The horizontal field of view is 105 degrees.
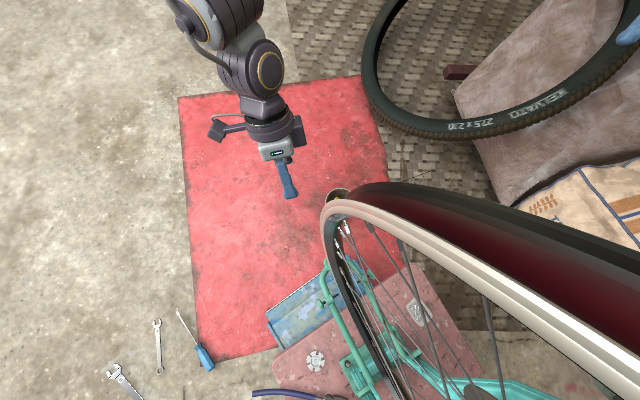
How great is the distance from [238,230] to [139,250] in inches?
10.60

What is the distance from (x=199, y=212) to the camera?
0.72 m

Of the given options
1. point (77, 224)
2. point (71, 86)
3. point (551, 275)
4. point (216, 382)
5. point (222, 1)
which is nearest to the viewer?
point (551, 275)

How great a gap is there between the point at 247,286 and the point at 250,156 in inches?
15.26

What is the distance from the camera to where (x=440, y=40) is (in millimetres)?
966

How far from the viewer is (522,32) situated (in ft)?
2.32

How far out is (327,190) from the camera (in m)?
0.77

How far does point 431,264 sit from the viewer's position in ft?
2.41

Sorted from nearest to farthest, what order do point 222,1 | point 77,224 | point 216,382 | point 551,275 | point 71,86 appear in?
point 551,275, point 222,1, point 216,382, point 77,224, point 71,86

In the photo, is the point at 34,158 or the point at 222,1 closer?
the point at 222,1

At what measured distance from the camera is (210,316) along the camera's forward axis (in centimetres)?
65.2

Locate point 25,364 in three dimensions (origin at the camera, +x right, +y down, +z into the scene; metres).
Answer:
(-0.709, 0.396, 0.596)

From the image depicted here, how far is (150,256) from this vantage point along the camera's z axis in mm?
681

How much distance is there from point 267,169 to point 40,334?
70.0cm

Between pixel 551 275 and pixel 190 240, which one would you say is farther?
pixel 190 240

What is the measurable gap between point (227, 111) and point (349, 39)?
534 millimetres

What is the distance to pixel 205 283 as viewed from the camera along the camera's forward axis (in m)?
0.67

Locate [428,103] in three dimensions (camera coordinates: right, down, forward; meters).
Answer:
(0.388, -0.345, 0.884)

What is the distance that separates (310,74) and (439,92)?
1.549 ft

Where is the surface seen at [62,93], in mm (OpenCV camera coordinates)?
(-819, -339, 787)

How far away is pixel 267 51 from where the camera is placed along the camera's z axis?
10.59 inches

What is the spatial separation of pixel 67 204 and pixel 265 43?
806 mm

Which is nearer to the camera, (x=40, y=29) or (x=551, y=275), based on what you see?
(x=551, y=275)
